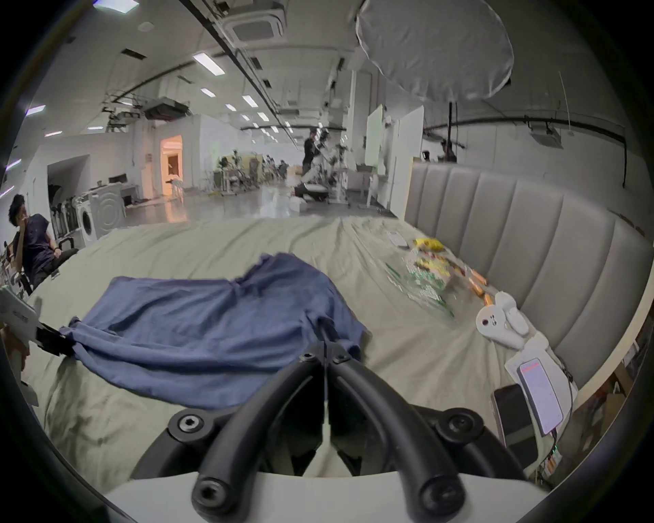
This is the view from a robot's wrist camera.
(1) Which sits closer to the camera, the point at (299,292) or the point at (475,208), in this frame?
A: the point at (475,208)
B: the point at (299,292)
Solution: B
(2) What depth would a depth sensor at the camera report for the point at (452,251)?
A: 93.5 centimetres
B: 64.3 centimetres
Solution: B
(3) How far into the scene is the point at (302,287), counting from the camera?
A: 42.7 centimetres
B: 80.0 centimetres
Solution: A
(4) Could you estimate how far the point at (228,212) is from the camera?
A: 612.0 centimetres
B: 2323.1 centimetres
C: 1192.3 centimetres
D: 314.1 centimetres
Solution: D
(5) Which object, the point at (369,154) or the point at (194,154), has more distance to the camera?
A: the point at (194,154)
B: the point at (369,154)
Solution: A
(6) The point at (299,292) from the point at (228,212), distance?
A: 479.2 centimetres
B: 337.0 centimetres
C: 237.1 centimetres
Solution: B
